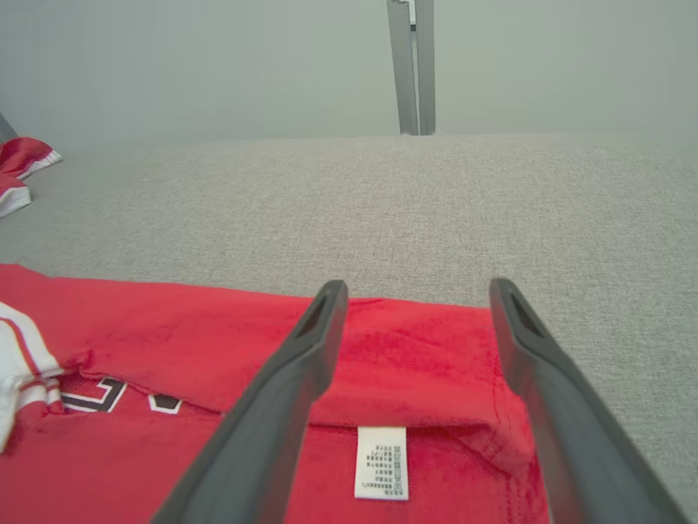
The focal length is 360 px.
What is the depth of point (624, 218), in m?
0.29
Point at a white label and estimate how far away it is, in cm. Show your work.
Position in the image: (382, 462)
Edge pixels: (356, 463), (407, 463)
Size in the image = 407 - 356 = 51 px
True size ≈ 2.5 cm
Distance = focal length × true size / size in the image = 360 × 2.5 / 51 = 17.6 cm
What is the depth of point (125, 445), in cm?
18.9
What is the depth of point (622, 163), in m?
0.36
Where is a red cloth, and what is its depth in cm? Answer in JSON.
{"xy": [405, 348], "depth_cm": 20.4}
